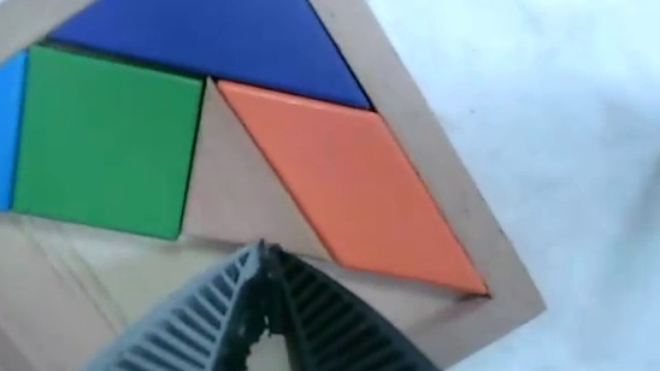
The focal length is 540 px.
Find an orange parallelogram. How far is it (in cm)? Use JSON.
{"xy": [352, 184], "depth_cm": 11.6}
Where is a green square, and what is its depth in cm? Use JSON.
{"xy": [106, 154], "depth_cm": 11.3}
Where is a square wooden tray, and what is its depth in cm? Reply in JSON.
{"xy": [448, 177], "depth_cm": 11.8}
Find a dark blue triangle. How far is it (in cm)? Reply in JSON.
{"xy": [212, 5], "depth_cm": 10.8}
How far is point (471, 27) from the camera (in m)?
0.121
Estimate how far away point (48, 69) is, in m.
0.109
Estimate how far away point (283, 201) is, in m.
0.118
